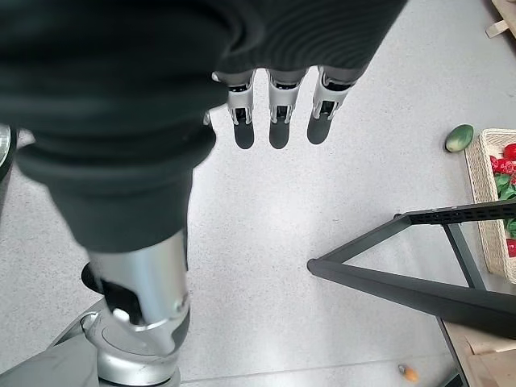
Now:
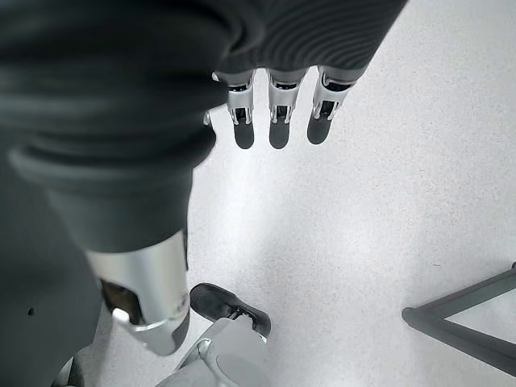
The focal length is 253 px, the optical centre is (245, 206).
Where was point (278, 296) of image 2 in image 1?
[191, 261]
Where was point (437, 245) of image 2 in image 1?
[336, 202]
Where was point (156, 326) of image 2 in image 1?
on the gripper
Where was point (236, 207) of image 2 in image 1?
hidden
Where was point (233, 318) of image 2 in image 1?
hidden
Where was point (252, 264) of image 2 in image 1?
hidden
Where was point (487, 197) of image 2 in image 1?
[375, 160]
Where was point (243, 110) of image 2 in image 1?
on the gripper
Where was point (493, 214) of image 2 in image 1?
[380, 174]
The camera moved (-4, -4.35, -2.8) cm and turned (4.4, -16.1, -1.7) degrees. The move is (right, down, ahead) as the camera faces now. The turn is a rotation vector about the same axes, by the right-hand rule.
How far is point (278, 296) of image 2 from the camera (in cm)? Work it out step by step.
Match in image 1: (191, 261)
Lens distortion: small
With the camera's turn undone = (191, 261) rotated by (-4.4, 16.1, 1.7) degrees = (261, 280)
Disparity in x = 261 − 278 = -17 px
Pixels from centre = 261 − 245 = 16 px
Depth = (focal length × move right − pixels from centre × move ahead) ÷ disparity = (253 × (-4) − 16 × (-2.8)) ÷ (-17) = (-1012 − (-44.8)) ÷ (-17) = -967.2 ÷ (-17) = 56.9 cm
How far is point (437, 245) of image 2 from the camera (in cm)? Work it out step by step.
Match in image 1: (336, 202)
Lens distortion: small
With the camera's turn undone = (336, 202) rotated by (-4.4, 16.1, 1.7) degrees = (428, 227)
Disparity in y = 227 − 245 = -18 px
Pixels from centre = 227 − 206 = 21 px
Depth = (focal length × move down − pixels from centre × move ahead) ÷ disparity = (253 × (-4.35) − 21 × (-2.8)) ÷ (-18) = (-1100.55 − (-58.8)) ÷ (-18) = -1041.75 ÷ (-18) = 57.9 cm
